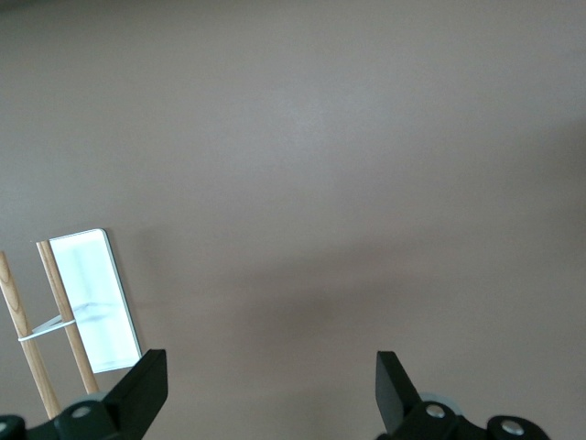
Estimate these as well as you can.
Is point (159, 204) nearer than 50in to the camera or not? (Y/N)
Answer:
Y
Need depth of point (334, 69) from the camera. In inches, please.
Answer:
20.3in
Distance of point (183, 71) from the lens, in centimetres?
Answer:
52.9cm
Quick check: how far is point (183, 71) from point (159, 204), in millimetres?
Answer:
205mm
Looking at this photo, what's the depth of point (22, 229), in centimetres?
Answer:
58.1cm
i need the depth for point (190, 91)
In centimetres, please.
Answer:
53.3cm
